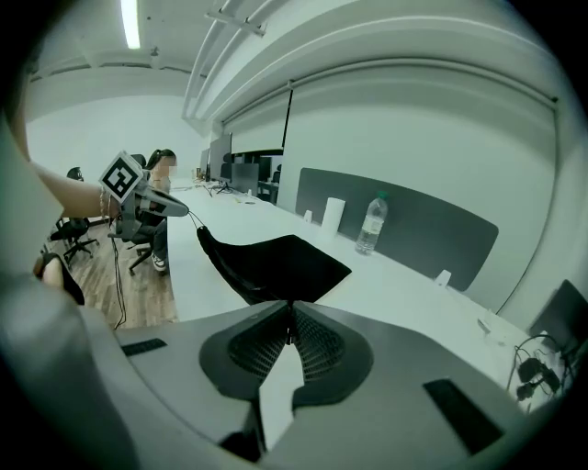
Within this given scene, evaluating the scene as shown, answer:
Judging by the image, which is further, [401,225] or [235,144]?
[235,144]

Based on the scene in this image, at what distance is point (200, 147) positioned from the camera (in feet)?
7.793

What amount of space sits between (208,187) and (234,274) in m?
1.339

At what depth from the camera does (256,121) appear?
4.204 ft

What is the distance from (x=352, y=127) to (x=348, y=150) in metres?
0.141

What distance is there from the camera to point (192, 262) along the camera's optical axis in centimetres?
29.6

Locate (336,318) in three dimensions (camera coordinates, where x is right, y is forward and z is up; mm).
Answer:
(27, 76, -53)

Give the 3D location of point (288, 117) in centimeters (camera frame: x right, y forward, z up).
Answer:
(-3.7, 96.8, 97.0)

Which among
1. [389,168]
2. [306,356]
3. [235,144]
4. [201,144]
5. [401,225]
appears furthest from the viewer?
[201,144]

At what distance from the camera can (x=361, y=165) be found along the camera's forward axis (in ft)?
2.185

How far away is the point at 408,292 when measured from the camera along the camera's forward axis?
0.293m

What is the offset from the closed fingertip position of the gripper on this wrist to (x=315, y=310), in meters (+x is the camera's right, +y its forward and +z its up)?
(0.023, -0.018, -0.001)

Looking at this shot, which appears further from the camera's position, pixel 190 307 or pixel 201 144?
pixel 201 144

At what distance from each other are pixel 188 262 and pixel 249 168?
895 mm

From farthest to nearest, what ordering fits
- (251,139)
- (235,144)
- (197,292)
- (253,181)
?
1. (235,144)
2. (251,139)
3. (253,181)
4. (197,292)

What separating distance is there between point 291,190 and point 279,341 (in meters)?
1.083

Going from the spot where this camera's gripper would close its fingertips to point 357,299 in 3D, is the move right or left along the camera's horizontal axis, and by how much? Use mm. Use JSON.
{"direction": "right", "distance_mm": 150}

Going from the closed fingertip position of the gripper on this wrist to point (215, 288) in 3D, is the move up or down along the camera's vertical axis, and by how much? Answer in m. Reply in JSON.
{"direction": "down", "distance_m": 0.057}

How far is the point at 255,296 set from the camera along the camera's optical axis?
24.3 centimetres

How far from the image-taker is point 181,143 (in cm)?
209.4

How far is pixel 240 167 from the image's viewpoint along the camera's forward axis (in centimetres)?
109.0

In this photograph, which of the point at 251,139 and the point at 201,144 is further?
the point at 201,144

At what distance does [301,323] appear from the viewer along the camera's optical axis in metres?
0.090

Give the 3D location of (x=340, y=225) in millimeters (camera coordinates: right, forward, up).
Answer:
(199, 559, 34)

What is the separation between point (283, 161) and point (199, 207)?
0.762 m

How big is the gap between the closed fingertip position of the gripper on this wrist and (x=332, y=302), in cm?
19.8

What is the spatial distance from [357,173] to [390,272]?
1.834ft
